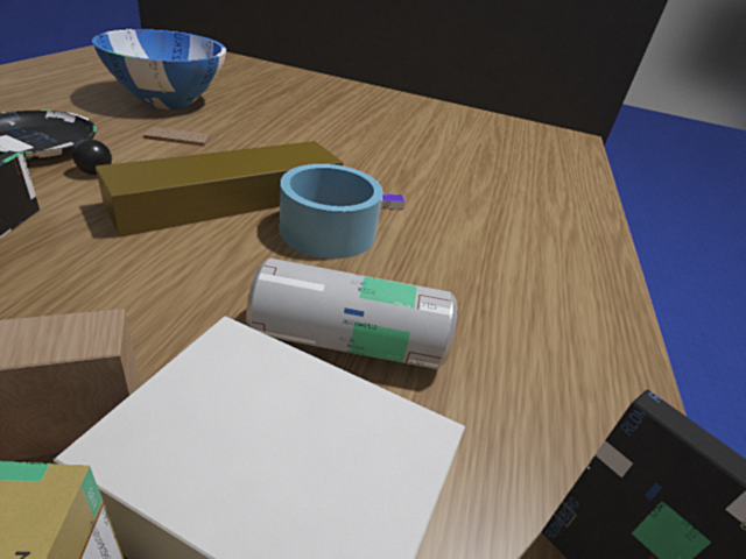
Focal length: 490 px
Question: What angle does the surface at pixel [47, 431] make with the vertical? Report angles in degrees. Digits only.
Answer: 0

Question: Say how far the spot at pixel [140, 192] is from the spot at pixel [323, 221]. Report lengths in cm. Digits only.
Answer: 15.1

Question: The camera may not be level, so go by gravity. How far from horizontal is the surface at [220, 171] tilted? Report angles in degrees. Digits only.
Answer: 0

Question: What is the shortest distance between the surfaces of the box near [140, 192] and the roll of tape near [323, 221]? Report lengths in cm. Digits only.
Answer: 1.3

